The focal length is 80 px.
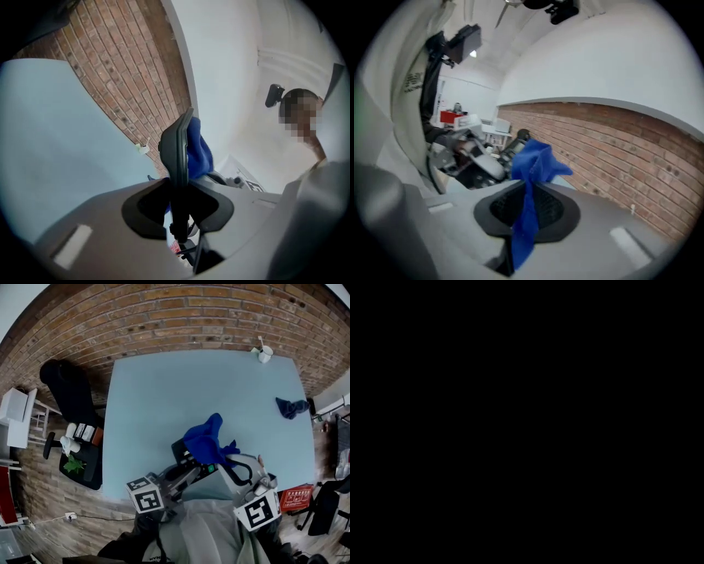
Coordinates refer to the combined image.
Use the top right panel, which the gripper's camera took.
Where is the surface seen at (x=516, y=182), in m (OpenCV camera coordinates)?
(-0.016, 0.053, 0.097)

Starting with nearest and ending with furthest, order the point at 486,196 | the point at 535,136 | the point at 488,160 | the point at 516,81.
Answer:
1. the point at 486,196
2. the point at 488,160
3. the point at 535,136
4. the point at 516,81

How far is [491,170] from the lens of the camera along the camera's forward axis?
0.133 meters

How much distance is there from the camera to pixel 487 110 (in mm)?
3289

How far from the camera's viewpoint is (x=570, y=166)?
652 millimetres

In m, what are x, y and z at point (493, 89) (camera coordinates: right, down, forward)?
(-1.590, -2.255, 3.153)

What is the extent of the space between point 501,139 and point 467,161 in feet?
5.484

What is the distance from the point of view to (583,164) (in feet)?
1.853

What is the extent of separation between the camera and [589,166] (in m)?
0.519

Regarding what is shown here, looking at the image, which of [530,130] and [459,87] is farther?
[459,87]

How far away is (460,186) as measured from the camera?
320 millimetres

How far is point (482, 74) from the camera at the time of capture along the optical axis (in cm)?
275.1

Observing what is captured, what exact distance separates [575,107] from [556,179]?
66.7 cm

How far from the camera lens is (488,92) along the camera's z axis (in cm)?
312.1

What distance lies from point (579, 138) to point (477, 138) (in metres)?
0.700

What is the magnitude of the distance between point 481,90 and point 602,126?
13.580 ft

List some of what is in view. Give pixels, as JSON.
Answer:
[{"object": "cloth", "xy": [532, 163]}]

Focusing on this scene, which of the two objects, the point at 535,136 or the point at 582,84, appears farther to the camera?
the point at 535,136
